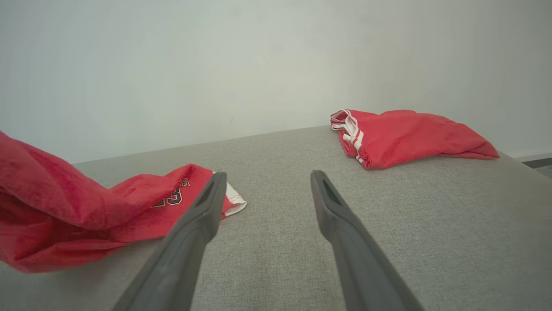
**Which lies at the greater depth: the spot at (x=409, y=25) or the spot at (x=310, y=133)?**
The spot at (x=409, y=25) is farther.

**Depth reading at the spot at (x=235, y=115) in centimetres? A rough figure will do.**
63 cm, roughly.

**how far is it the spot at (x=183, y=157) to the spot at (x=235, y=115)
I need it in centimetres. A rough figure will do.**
26 cm

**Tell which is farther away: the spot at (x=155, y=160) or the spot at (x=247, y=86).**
The farther one is the spot at (x=247, y=86).

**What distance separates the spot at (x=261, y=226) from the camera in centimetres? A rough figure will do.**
I'd say 23 cm.

